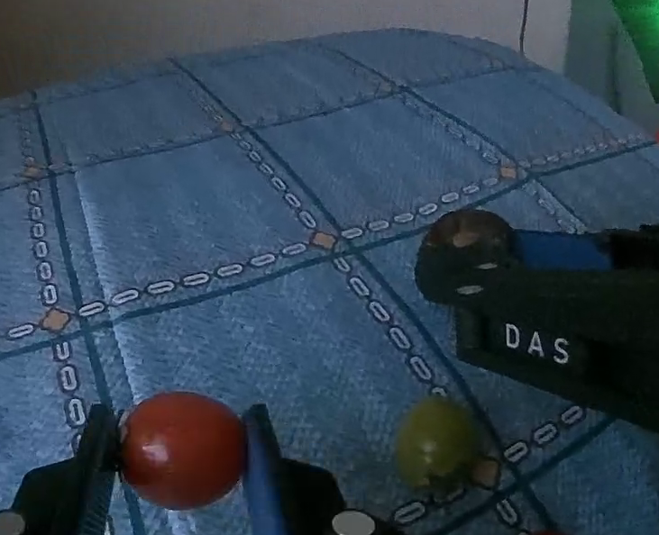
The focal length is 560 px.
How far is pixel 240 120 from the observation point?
35.4 cm

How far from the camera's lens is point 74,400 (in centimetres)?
18.1

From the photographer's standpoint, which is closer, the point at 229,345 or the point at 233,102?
the point at 229,345

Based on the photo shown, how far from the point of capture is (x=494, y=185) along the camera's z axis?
304mm

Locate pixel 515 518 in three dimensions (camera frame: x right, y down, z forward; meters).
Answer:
(0.067, 0.081, 0.166)

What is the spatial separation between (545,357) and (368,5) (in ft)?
4.038

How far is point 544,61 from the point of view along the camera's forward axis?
1.497 meters

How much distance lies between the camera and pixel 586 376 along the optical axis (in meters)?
0.112

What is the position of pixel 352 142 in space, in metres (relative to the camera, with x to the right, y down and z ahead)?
(0.016, -0.075, 0.334)

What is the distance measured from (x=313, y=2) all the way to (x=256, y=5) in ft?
0.435

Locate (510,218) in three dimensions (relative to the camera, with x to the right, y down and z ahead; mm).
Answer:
(98, -26, 285)

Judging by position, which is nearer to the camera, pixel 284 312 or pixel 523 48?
pixel 284 312

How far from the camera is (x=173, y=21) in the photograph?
102.0 centimetres

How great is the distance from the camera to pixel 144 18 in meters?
0.988

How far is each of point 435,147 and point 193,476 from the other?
275mm

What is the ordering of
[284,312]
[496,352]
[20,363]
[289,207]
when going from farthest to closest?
[289,207] > [284,312] > [20,363] > [496,352]

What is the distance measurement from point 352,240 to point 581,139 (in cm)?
21.5

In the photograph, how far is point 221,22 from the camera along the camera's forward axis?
1067mm

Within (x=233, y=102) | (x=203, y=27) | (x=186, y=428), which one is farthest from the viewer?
(x=203, y=27)

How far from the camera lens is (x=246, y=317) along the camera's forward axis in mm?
223

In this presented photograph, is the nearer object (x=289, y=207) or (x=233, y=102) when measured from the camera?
(x=289, y=207)

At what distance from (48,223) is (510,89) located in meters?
0.351

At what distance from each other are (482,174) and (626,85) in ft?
4.523
